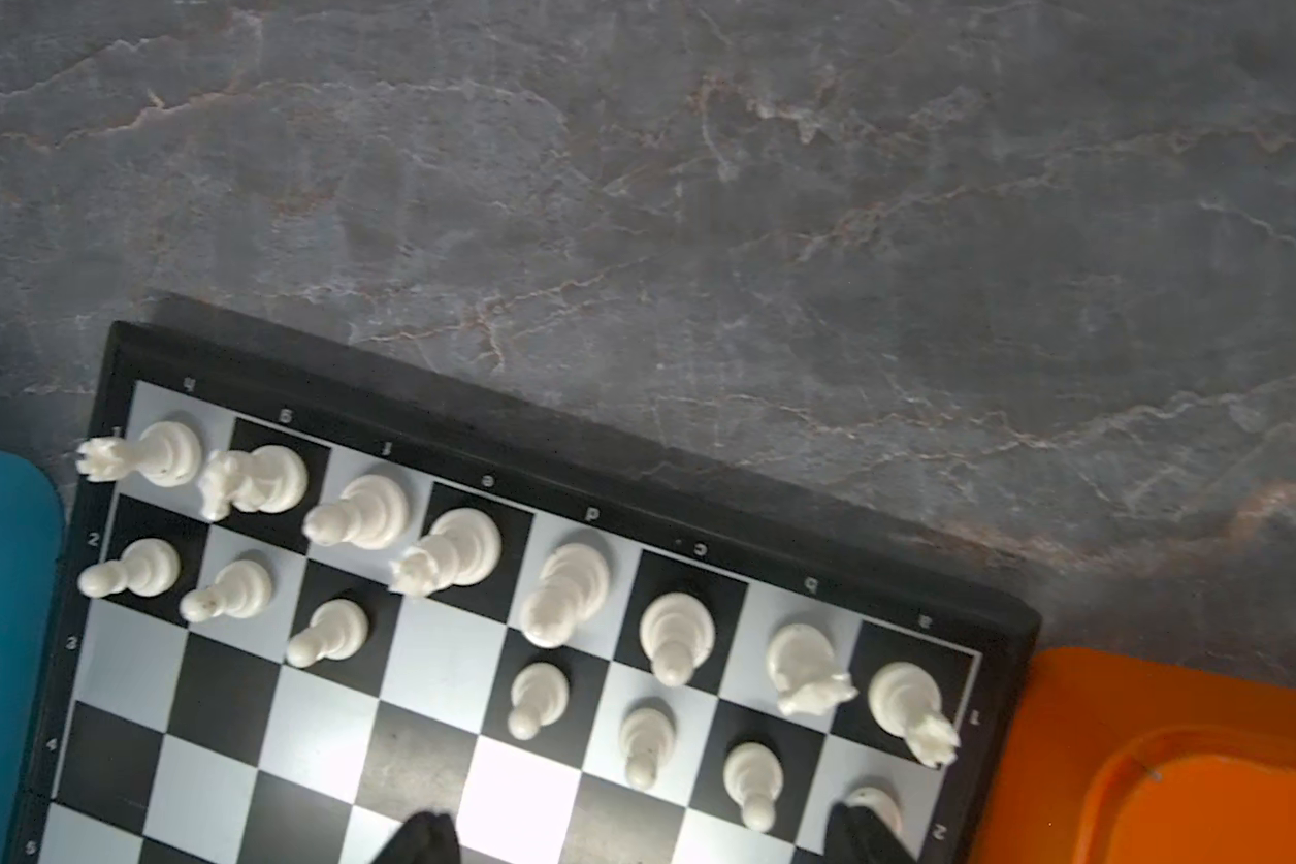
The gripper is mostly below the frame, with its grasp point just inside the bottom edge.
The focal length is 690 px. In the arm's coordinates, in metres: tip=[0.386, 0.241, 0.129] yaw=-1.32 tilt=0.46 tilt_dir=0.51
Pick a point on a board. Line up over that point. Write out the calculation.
Board: at (207, 798)
Where the gripper would land: (673, 652)
Error right in the image ≈ -0.144 m
Error up in the image ≈ -0.052 m
Image right, in the arm's axes = (cos(yaw), sin(yaw)) = (cos(-1.32), sin(-1.32)) = (0.248, -0.969)
Image up, in the arm's axes = (-sin(yaw), cos(yaw)) = (0.969, 0.248)
Move = error right * image right + error up * image up = -0.144 * (0.248, -0.969) + (-0.052) * (0.969, 0.248) = (-0.086, 0.127) m
Target = tip + move = (0.386, 0.241) + (-0.086, 0.127) = (0.300, 0.368) m
Length of the move = sqrt((-0.086)^2 + 0.127^2) = 0.153 m
Already lined up (within 0.02 m)? 0.153 >= 0.02, so no
